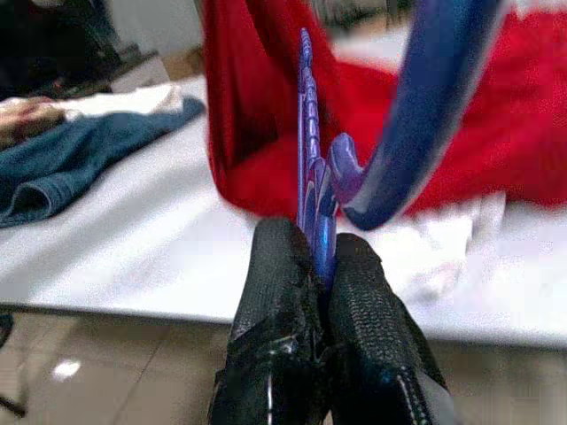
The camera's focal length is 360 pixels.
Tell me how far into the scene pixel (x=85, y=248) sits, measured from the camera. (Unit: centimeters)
~37.3 cm

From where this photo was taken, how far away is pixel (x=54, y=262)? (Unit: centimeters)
~36.9 cm

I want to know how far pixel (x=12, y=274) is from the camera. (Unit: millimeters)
~373 mm

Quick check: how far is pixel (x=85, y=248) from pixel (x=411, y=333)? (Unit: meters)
~0.391 m

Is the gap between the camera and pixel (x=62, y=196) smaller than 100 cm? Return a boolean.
true

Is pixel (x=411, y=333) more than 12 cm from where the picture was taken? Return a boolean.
false

